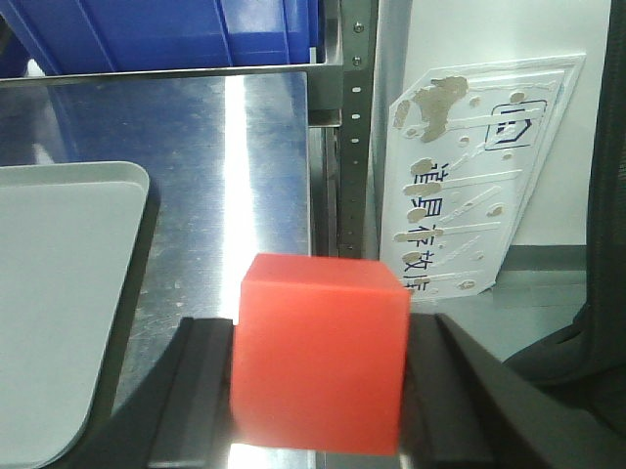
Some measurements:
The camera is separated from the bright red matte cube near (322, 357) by 92mm.
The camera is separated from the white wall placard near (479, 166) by 905mm.
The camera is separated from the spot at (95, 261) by 355mm.
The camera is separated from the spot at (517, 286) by 1217mm.
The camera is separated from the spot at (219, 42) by 521mm.
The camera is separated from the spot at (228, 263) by 357mm.
